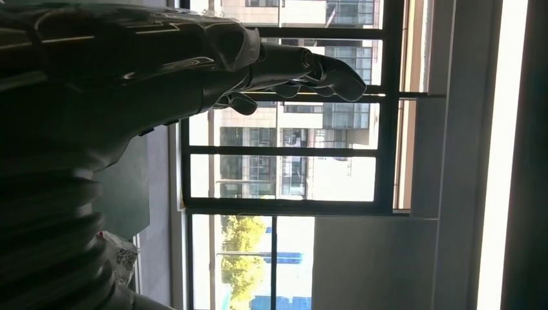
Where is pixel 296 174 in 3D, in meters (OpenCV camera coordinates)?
(0.165, 0.159, 2.044)

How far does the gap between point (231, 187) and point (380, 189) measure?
1.082 m

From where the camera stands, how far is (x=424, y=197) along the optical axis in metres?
1.920

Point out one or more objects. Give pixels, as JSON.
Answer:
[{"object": "bag", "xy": [119, 255]}]

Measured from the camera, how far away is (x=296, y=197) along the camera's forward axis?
2063 mm

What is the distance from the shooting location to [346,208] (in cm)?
200.9

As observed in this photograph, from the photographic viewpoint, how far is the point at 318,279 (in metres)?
2.065

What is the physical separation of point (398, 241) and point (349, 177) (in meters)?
0.574

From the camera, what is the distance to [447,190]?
5.840 ft

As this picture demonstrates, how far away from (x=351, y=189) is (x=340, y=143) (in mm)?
344

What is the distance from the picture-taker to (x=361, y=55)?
6.150 feet

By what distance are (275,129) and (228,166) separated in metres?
0.448

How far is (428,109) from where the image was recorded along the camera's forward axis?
184.1cm

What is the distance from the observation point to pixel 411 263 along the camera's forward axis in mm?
1992

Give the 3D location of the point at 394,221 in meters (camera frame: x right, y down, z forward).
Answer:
(0.856, 0.487, 1.977)
